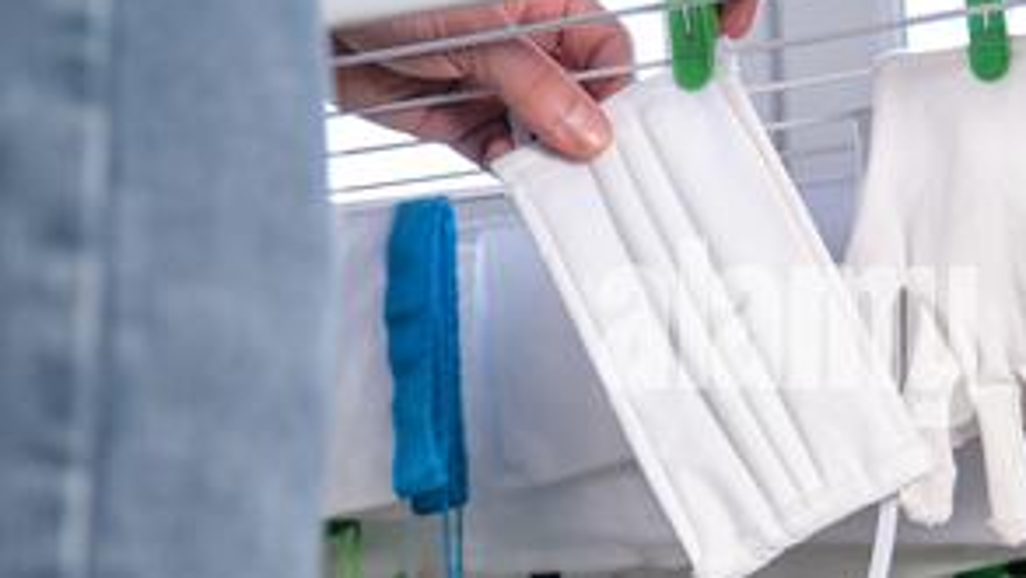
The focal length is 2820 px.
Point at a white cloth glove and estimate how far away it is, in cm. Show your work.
Pixel: (992, 271)
Edges: (964, 54), (1020, 541)
Apparent span = √((1020 − 964)² + (541 − 54)²) = 490 px
Real span ≈ 21.0 cm
Depth = focal length × real span / apparent span = 2820 × 21.0 / 490 = 120.9 cm
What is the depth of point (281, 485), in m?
0.65
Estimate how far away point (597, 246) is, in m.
1.24
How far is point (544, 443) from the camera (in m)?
1.39
